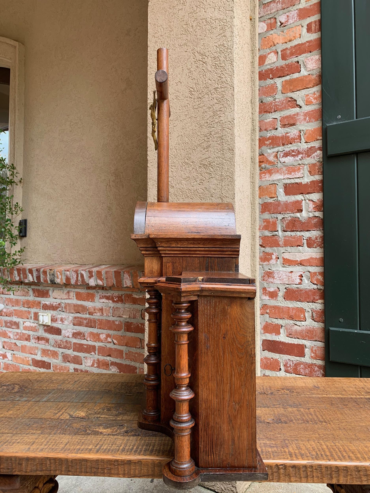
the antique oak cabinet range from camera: 107 cm
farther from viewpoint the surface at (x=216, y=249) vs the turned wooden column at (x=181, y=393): the surface at (x=216, y=249)
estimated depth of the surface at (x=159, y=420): 120 cm
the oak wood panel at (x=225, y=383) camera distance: 106 cm
